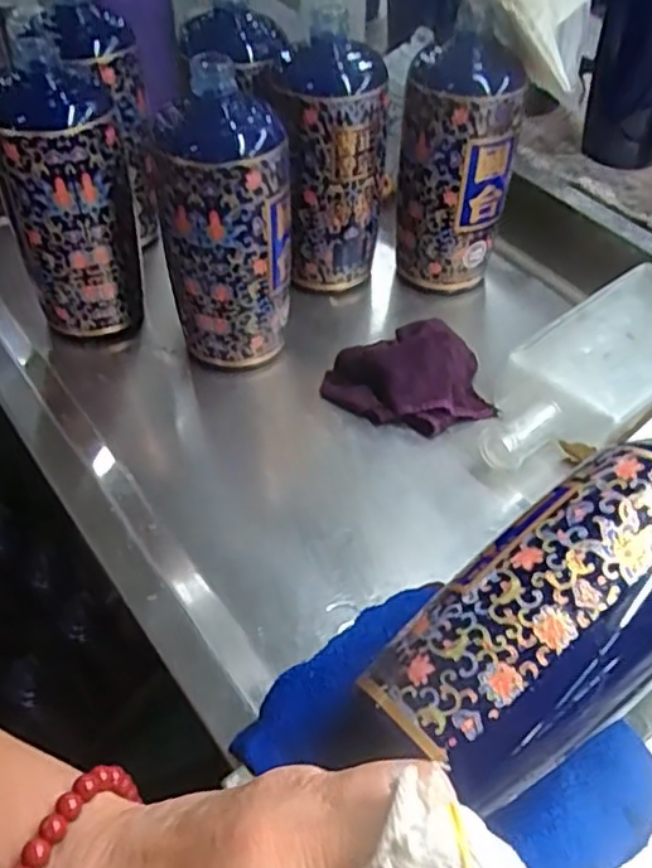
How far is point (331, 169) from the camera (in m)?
0.53
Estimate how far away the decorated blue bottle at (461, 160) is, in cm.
56.6
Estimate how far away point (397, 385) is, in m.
0.50
